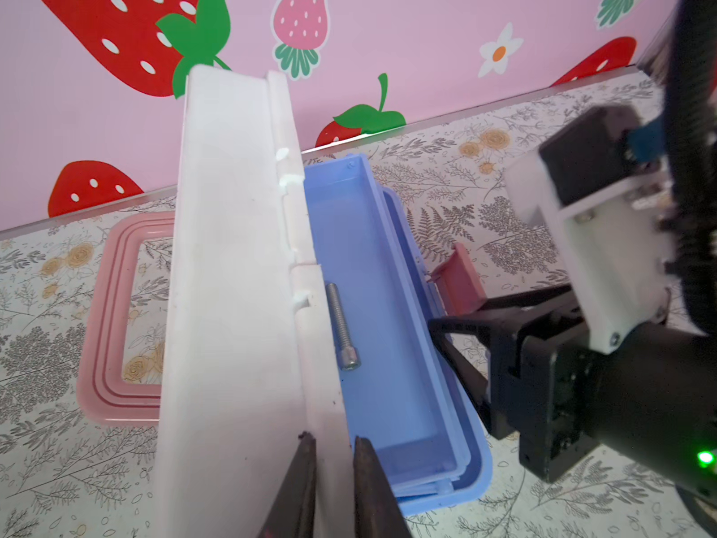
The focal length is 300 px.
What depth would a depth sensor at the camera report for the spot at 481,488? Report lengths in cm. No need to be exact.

20 centimeters

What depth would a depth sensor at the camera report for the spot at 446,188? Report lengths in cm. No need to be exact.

42 centimeters

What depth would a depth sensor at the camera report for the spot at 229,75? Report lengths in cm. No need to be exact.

16 centimeters

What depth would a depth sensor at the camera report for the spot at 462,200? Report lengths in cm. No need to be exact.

41 centimeters

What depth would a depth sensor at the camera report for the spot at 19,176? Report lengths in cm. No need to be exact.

40 centimeters

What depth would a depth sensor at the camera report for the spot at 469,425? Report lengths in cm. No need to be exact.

21 centimeters

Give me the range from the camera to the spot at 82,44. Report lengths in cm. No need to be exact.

32 centimeters

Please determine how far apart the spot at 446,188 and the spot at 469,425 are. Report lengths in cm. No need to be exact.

29 centimeters

